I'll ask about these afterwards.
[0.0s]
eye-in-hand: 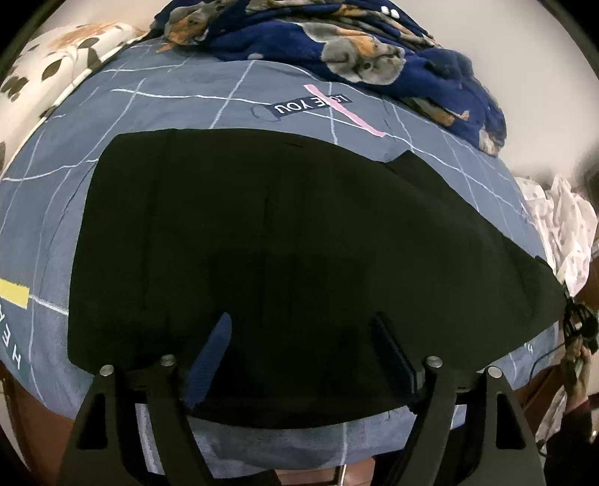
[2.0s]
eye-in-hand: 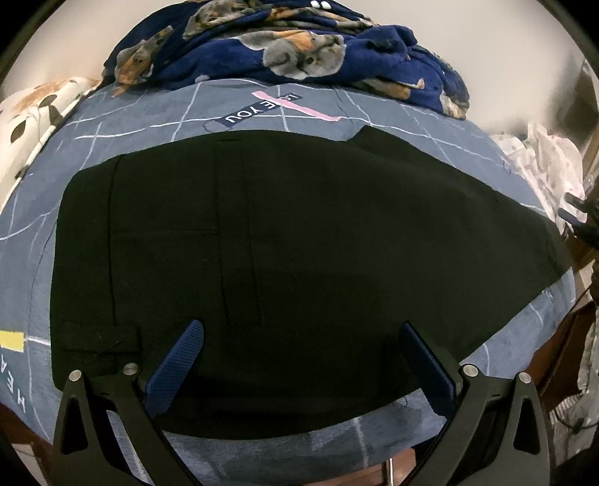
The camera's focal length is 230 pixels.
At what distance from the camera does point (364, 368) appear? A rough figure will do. 4 inches
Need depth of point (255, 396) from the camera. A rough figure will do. 4 inches
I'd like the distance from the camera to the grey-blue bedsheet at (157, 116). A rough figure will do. 9 inches
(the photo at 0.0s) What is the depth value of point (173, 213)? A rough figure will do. 4 inches
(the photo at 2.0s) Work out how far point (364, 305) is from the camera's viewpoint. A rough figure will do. 5 inches
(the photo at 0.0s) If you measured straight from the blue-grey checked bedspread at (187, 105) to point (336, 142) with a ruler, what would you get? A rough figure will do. 7 inches
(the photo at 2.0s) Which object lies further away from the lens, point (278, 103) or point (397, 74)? Point (397, 74)
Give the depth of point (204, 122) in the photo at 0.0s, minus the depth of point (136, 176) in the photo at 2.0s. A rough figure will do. 3 inches
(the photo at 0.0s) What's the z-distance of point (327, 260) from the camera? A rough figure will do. 5 inches
